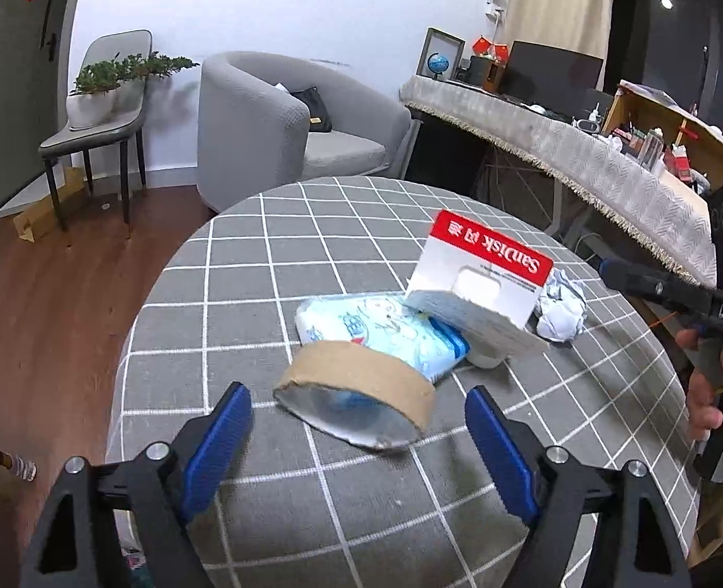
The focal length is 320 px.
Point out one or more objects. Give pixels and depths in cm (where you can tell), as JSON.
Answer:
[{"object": "wipes pack", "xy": [385, 330], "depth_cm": 14.2}, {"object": "tape roll", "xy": [356, 400]}, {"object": "box", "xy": [483, 285], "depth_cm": 17.5}]

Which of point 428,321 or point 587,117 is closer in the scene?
point 428,321

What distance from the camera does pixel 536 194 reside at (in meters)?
1.285

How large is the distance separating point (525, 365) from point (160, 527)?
0.651 ft

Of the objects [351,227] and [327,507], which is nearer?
[327,507]

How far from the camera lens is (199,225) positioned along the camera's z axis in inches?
43.44

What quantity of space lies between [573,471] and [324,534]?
0.275 feet

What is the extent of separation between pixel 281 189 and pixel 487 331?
0.741 ft

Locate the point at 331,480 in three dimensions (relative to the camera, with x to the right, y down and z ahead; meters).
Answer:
(-0.011, 0.071, 0.106)

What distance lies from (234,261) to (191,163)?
4.839ft

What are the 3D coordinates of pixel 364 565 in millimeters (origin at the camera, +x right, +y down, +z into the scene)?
(1, 95, 81)

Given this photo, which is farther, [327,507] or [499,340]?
[499,340]

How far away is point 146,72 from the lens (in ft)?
2.578

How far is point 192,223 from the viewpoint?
110.9cm

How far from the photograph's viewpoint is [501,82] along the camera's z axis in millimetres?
1339

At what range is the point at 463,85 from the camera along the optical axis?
3.703 ft

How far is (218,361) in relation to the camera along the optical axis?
134 millimetres

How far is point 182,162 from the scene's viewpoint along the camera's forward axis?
127.7 cm
